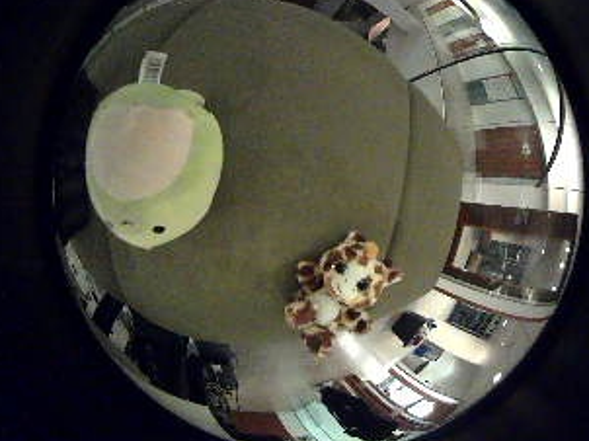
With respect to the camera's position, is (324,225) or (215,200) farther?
(324,225)

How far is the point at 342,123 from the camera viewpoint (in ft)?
0.609

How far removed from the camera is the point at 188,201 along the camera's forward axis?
0.291ft

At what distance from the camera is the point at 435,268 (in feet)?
1.431

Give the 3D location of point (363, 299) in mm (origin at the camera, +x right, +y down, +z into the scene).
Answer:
(82, 104, 163)

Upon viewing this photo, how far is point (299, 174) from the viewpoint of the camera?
0.621ft

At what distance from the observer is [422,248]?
0.341m

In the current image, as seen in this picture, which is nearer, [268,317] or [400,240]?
[268,317]

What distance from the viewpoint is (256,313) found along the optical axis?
0.749 feet

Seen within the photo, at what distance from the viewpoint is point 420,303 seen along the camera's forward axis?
3.811 feet

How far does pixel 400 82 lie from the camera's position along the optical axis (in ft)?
0.638

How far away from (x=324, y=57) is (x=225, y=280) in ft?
1.287

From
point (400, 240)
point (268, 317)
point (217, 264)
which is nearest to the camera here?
point (217, 264)

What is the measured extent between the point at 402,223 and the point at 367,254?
18.5 centimetres

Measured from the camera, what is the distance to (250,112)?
5.94 inches

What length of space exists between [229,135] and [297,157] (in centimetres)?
9.3

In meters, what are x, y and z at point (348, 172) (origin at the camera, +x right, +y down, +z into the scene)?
(0.084, -0.074, 0.209)

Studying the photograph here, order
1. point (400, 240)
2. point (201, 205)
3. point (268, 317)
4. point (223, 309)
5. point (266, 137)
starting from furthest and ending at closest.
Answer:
point (400, 240) > point (268, 317) > point (223, 309) > point (266, 137) > point (201, 205)

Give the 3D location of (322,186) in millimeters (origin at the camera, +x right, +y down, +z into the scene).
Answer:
(40, -49, 203)

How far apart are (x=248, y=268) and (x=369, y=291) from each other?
0.162 meters

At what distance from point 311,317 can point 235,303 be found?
0.397ft

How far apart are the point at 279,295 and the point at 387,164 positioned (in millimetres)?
302
